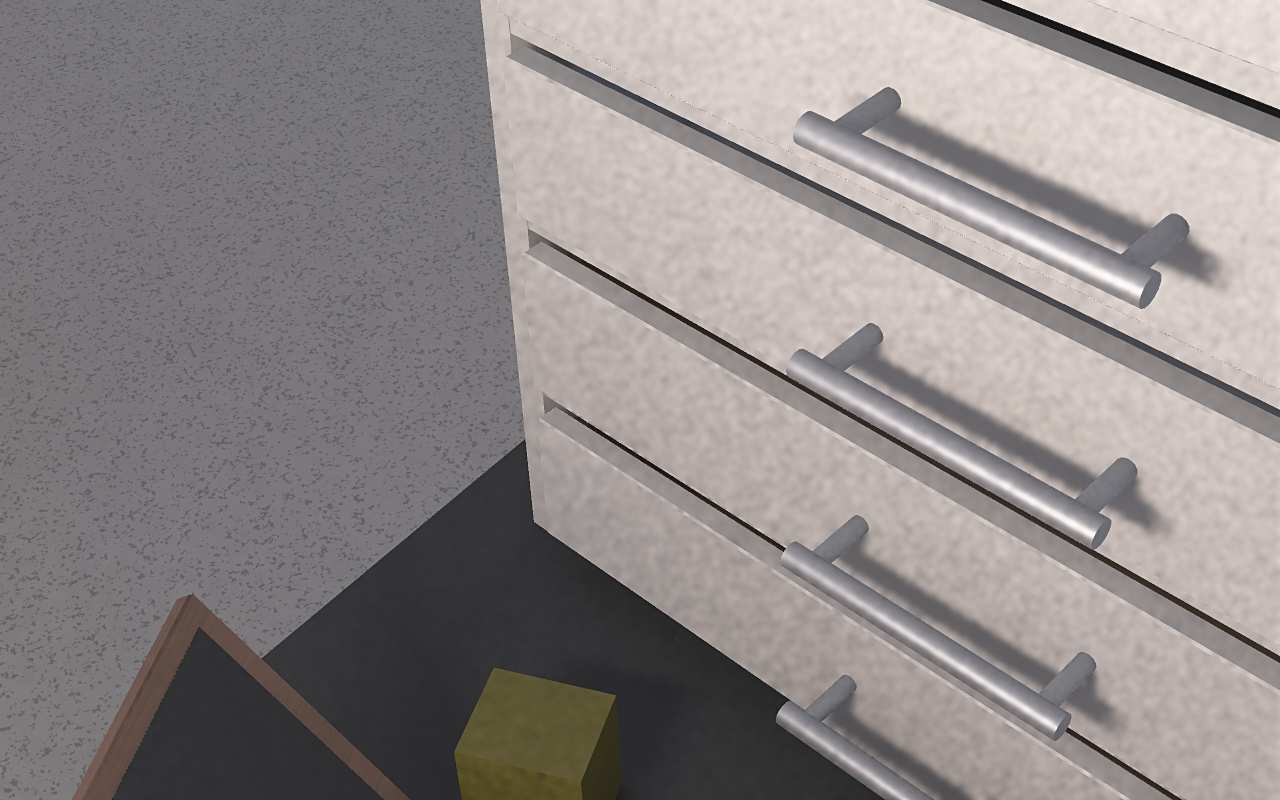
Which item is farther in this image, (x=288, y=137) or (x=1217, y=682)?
(x=288, y=137)

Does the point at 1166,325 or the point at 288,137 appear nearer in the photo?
the point at 1166,325

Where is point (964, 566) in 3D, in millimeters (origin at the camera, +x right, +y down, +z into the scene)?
(118, 61, 654)

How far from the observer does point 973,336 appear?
0.588 metres

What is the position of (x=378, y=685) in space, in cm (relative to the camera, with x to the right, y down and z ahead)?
(-12.0, 13.1, 82.7)

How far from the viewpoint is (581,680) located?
0.826 meters

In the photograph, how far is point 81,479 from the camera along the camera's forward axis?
2199mm

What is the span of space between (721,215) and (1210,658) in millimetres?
226

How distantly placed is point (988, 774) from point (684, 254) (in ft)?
0.784

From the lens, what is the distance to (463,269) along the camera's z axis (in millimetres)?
2486

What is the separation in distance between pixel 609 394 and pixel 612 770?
0.522ft

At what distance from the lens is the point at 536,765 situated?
717mm

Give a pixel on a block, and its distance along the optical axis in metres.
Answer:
[539,742], 0.726 metres

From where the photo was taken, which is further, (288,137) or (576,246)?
(288,137)

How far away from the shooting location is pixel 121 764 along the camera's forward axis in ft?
1.935

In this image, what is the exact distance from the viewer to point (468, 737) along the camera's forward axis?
28.69 inches

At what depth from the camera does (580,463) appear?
2.673 feet

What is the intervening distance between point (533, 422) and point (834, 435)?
0.716 ft
